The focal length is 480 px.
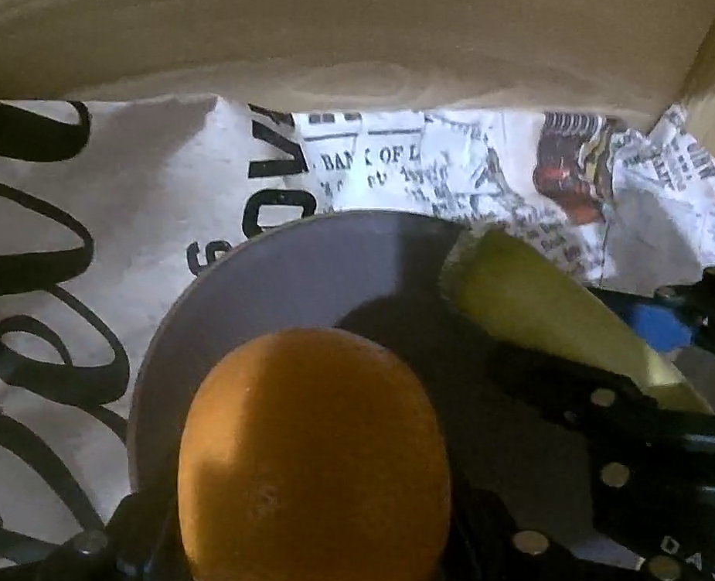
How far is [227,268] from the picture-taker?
0.176 m

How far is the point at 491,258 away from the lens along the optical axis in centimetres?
15.4

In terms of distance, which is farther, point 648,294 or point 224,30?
point 648,294

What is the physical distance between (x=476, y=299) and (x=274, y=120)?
0.127 metres

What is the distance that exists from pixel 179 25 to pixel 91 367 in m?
0.148

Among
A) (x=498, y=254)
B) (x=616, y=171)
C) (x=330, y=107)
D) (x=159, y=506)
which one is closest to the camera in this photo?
(x=159, y=506)

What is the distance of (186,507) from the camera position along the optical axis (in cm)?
7.9

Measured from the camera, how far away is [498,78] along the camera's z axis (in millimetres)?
262

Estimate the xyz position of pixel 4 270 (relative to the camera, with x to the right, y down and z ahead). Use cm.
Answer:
(-11.5, -0.9, 12.4)

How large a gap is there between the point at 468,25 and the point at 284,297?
17.8 centimetres

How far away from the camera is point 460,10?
21.7 cm

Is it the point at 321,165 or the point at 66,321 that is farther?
the point at 321,165

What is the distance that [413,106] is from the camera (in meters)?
0.258

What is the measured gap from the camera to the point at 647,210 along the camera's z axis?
0.318 metres

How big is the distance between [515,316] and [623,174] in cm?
28.1

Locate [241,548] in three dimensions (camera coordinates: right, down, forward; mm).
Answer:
(-20, 45, 73)

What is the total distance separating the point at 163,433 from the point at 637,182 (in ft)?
1.261

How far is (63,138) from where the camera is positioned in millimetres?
121

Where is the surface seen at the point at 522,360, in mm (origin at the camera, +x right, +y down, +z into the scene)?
(52, 21, 143)

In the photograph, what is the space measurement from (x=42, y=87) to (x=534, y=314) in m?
0.218

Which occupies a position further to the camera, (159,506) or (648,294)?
(648,294)

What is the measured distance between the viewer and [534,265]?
151 millimetres

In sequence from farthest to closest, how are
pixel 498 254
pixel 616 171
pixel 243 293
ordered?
1. pixel 616 171
2. pixel 243 293
3. pixel 498 254
